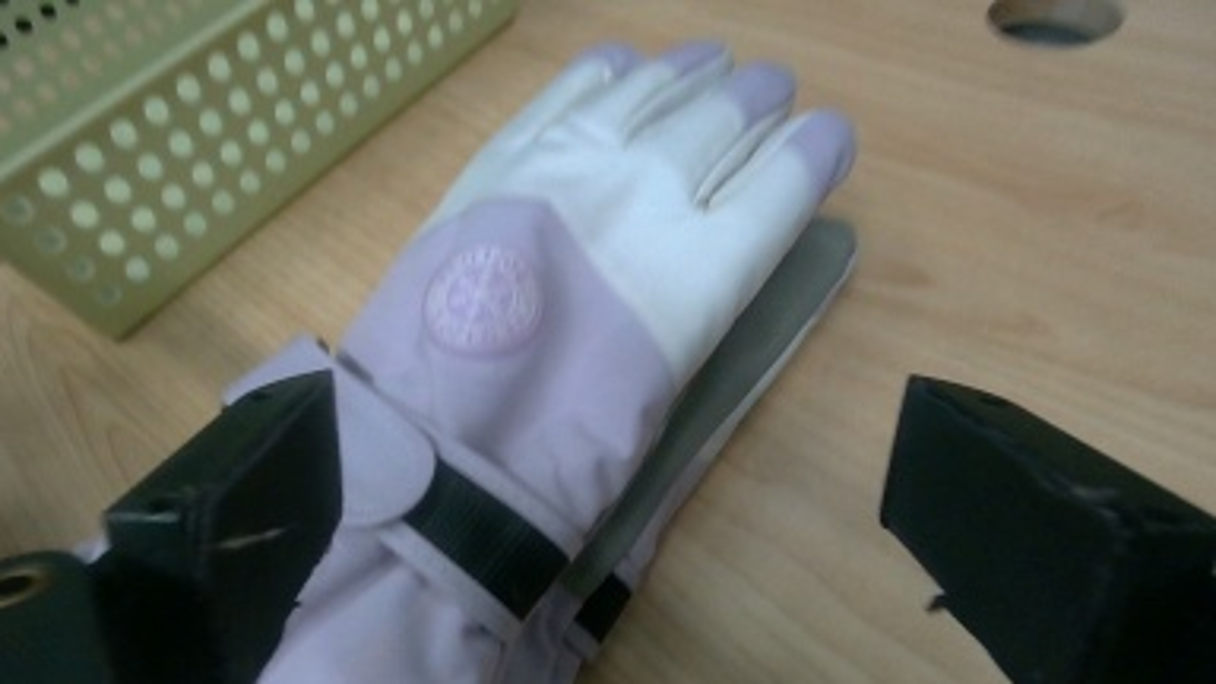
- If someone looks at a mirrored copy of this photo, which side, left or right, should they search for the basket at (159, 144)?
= right
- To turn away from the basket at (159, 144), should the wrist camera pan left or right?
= right
